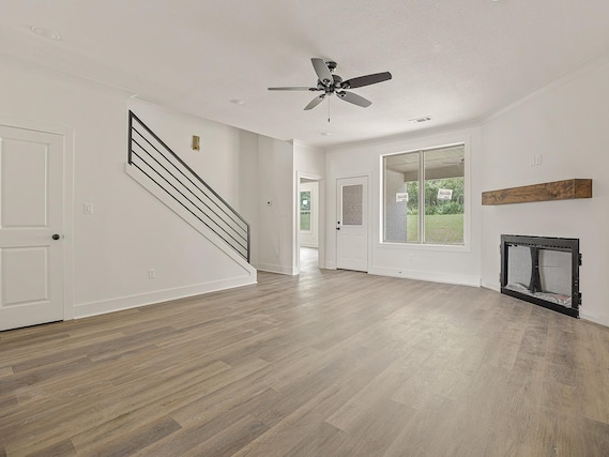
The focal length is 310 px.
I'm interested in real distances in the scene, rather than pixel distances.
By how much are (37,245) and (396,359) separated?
407 cm

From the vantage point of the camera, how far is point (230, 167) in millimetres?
7180

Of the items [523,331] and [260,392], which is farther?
[523,331]

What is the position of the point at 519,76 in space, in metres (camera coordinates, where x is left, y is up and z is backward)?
(-2.65, 1.87, -3.74)

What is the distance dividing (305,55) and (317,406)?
128 inches

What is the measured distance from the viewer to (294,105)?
4672 millimetres

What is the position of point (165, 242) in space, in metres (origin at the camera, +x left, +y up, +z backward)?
(2.09, -0.21, -4.68)

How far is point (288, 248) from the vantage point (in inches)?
272

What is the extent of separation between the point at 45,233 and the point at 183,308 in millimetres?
1809

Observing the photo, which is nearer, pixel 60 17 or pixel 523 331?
pixel 60 17

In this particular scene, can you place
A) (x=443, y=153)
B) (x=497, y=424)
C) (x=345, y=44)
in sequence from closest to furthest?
1. (x=497, y=424)
2. (x=345, y=44)
3. (x=443, y=153)

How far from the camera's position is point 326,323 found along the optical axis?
11.6 ft

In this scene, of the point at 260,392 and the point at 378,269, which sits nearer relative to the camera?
the point at 260,392

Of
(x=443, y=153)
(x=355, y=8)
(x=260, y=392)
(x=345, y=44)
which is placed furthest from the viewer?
(x=443, y=153)

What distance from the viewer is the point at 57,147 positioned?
372 centimetres

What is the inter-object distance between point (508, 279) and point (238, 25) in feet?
16.7

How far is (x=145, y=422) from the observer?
1813 mm

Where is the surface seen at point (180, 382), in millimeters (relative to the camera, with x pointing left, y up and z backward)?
(902, -1123, -2267)

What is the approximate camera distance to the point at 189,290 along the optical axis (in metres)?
4.98

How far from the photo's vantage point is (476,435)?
5.42 ft

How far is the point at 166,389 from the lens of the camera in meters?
2.18

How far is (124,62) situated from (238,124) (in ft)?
7.60

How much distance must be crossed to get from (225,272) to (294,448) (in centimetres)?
416
